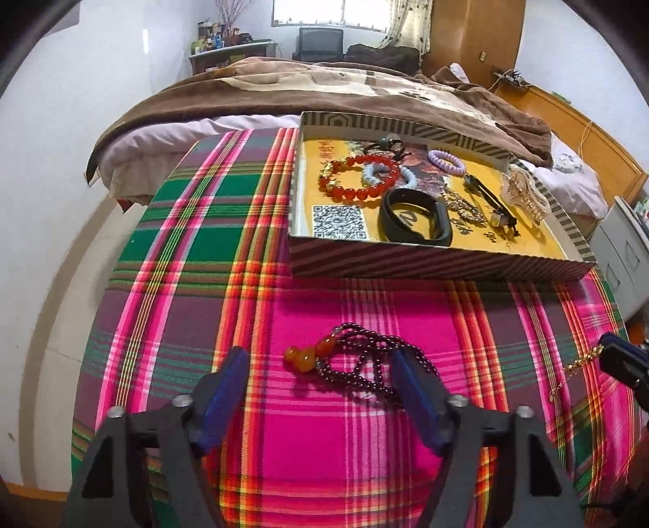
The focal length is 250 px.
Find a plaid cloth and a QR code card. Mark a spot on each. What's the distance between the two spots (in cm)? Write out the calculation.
Plaid cloth: at (201, 281), depth ≈ 14.7 cm
QR code card: at (341, 222), depth ≈ 18.0 cm
Difference across the image ≈ 10.1 cm
Depth difference = 18.0 − 14.7 = 3.3 cm
Distance = √(difference across the image² + depth difference²) = √(10.1² + 3.3²) = 10.6 cm
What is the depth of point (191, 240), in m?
0.167
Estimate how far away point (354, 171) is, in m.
0.223
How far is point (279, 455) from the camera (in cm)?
9.5
